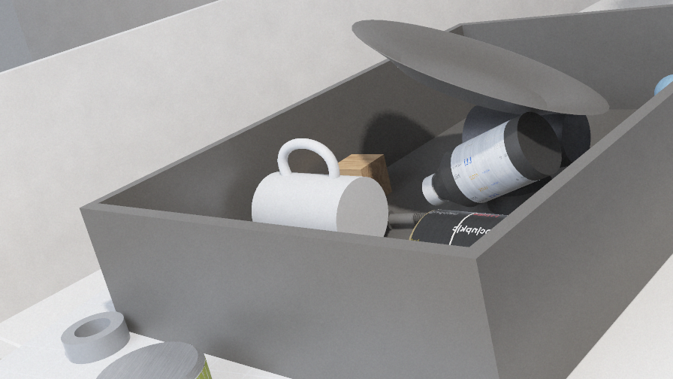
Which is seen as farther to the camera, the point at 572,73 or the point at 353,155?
the point at 572,73

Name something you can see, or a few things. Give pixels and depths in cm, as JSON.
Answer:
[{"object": "mug", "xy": [320, 197], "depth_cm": 77.6}, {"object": "plate", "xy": [478, 71], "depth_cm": 87.6}, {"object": "bottle", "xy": [496, 162], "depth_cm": 74.2}]

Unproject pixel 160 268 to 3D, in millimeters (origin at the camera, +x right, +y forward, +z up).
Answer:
(-141, 684, -63)

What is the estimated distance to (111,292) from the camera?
2.480ft

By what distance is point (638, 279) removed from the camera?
622 millimetres

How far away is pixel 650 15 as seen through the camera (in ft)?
3.119

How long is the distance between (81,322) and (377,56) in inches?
31.74

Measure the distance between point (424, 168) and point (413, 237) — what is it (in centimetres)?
35.2

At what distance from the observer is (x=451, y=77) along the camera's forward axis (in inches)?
32.03

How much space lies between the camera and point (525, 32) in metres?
1.060

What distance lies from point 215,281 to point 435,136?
1.684 ft

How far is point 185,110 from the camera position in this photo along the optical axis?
115.8 centimetres

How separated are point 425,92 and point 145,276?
488 millimetres

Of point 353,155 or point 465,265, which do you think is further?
point 353,155

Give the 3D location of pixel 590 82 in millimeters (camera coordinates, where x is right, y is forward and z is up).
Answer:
(305, 1030, 128)

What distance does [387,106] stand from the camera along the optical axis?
39.82 inches

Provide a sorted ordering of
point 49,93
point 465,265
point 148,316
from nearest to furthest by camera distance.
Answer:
point 465,265 < point 148,316 < point 49,93

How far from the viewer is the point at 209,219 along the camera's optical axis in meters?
0.624
